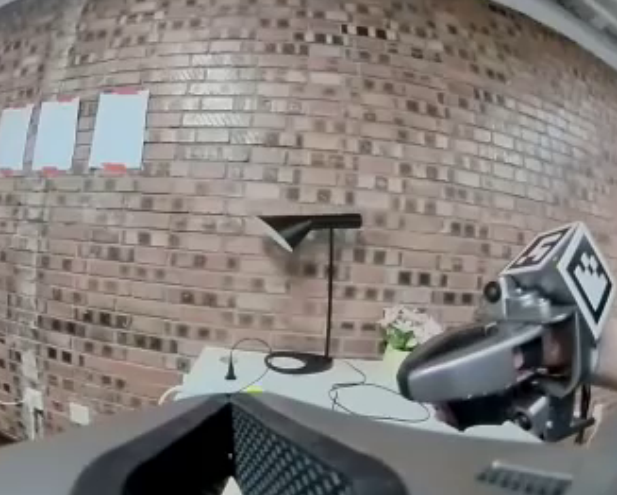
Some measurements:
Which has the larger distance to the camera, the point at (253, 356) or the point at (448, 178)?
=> The point at (448, 178).
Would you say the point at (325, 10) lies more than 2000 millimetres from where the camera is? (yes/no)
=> No.
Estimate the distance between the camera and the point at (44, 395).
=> ~737 millimetres.
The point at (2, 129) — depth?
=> ~713 millimetres.
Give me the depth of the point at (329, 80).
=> ~950 millimetres.
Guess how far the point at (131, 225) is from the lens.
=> ~828 millimetres.
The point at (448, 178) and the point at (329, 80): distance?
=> ~538 millimetres.
